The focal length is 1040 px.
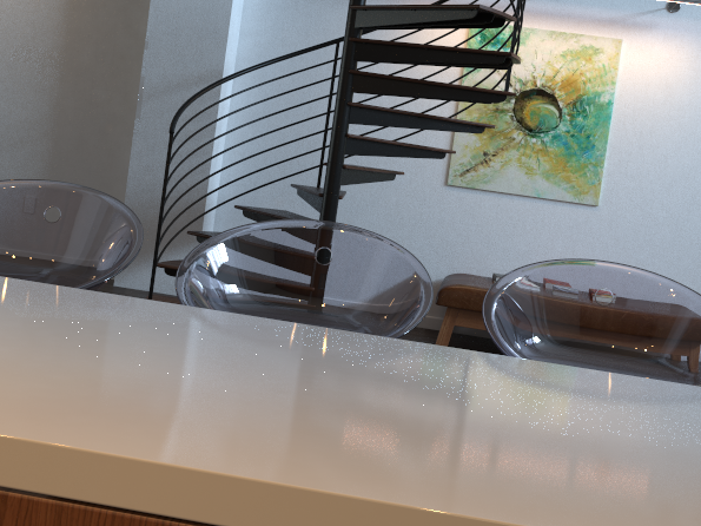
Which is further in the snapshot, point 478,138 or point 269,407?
point 478,138

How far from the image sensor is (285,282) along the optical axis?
2354mm

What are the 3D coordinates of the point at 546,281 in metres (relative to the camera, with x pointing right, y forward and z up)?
(0.43, 2.30, -0.04)

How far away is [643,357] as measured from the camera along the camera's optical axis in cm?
226

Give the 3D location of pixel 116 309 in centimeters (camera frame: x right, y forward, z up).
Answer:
(-40, 178, -8)

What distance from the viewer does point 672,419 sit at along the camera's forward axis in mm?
1509

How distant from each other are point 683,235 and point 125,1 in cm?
445

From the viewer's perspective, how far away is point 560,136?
7.43 m

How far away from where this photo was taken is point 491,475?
43.5 inches

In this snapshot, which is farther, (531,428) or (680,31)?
(680,31)

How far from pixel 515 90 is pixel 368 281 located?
541 cm

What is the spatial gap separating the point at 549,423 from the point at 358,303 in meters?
0.98

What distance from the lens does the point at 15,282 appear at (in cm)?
192

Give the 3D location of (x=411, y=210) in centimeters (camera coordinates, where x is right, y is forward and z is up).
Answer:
(45, 763, 38)

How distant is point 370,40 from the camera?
600cm

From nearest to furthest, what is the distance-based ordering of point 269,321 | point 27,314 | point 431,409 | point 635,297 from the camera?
point 431,409
point 27,314
point 269,321
point 635,297

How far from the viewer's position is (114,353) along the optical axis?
1446 mm

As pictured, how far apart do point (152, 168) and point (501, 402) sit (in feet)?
20.9

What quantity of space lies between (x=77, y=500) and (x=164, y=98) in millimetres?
6713

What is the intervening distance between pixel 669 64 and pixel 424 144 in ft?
6.01

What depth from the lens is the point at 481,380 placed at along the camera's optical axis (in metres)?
1.60

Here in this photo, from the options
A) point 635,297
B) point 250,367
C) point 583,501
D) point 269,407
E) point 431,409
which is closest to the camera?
point 583,501

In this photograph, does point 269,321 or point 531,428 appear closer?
point 531,428
